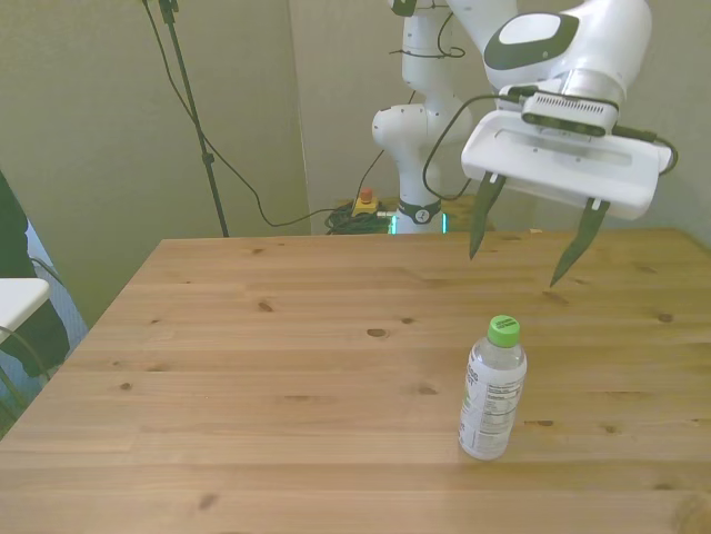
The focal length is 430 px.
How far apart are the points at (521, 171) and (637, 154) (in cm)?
10.9
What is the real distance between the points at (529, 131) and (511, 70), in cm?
8.9
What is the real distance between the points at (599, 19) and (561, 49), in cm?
5.0
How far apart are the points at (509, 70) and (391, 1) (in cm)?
41.7
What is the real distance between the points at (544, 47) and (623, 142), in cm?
14.2
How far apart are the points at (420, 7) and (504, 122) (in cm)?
44.9
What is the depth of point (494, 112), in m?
0.503
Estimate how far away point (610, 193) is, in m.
0.434
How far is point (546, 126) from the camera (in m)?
0.479
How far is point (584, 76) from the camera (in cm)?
46.0
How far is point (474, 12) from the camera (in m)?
0.663
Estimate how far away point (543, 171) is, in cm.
46.5
